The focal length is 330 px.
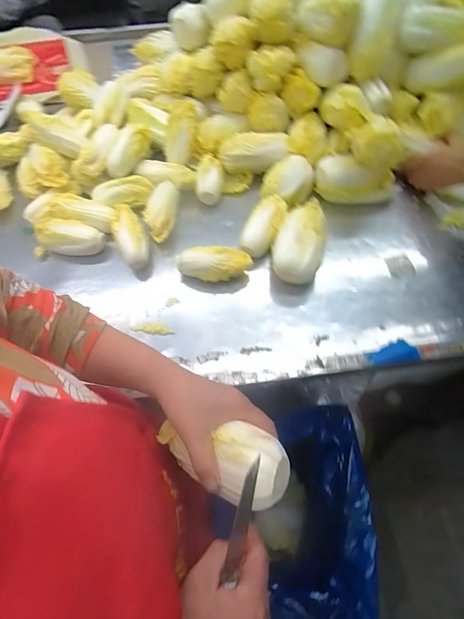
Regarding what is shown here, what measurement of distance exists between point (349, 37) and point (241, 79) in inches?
7.44

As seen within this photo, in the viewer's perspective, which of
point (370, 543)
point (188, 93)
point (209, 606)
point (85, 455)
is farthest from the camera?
point (188, 93)

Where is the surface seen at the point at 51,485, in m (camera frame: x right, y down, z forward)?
(-0.092, 0.090, 0.168)

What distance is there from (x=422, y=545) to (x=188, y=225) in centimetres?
95.9

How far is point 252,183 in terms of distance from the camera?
2.139 feet

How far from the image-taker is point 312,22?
0.543 metres

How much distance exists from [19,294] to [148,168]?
0.402 meters

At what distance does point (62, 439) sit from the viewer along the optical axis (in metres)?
0.182

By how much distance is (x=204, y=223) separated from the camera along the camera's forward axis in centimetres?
61.1

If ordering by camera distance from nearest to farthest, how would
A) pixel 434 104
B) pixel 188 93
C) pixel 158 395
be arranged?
1. pixel 158 395
2. pixel 434 104
3. pixel 188 93

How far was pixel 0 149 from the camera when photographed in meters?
0.617

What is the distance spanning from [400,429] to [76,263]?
3.030 feet

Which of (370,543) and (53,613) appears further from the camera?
(370,543)

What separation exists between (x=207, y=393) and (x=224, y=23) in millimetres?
658

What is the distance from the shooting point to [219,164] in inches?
24.46

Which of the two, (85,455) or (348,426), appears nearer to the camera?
(85,455)

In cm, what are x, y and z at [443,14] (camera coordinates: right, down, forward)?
(34.0, -47.4, 52.8)

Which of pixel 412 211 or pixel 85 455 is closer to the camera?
pixel 85 455

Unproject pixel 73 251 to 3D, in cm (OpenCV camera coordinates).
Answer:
(-27.2, -9.9, 56.2)

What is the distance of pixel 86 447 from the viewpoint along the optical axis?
0.637 ft

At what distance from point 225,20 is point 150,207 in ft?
1.209

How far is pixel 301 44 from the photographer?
0.590 meters

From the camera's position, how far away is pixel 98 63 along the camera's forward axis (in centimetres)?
100.3
